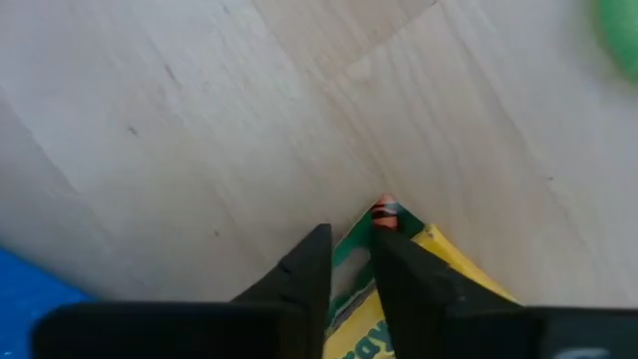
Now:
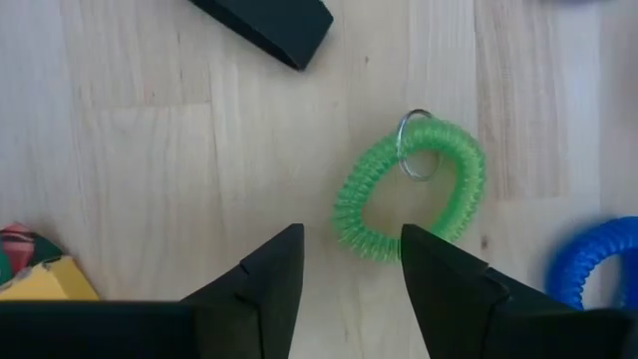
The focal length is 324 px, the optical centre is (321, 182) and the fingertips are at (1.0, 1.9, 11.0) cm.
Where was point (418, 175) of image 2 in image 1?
out of view
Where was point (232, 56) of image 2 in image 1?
out of view
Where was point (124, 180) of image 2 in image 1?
[390, 131]
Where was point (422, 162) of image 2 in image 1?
out of view
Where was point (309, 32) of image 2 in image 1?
out of view
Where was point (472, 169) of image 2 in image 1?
out of view
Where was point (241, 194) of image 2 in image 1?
[515, 79]
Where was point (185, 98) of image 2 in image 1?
[409, 12]
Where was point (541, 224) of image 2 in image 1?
out of view
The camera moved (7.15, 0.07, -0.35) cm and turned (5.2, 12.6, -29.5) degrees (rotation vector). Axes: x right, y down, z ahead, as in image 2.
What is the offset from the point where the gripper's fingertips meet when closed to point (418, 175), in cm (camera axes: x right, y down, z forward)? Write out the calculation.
Match in image 1: out of view, so can't triangulate
Estimated depth ≈ 11.5 cm
Right of the camera = (x − centre x) × depth ÷ focal length = (418 − 321) × 11.5 ÷ 324 = 3.4 cm
Down from the camera = (y − centre y) × depth ÷ focal length = (175 − 182) × 11.5 ÷ 324 = -0.2 cm
From the fingertips = (right, down, depth) − fingertips = (3.4, -0.2, 11.5) − (1.0, 1.9, 11.0) = (2.4, -2.1, 0.5) cm
Between the fingers? no
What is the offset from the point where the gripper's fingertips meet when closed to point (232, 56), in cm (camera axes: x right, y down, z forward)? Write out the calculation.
Match in image 1: out of view, so can't triangulate
Estimated depth ≈ 11.1 cm
Right of the camera = (x − centre x) × depth ÷ focal length = (232 − 321) × 11.1 ÷ 324 = -3.0 cm
Down from the camera = (y − centre y) × depth ÷ focal length = (56 − 182) × 11.1 ÷ 324 = -4.3 cm
From the fingertips = (right, down, depth) − fingertips = (-3.0, -4.3, 11.1) − (1.0, 1.9, 11.0) = (-4.0, -6.2, 0.1) cm
Between the fingers? no
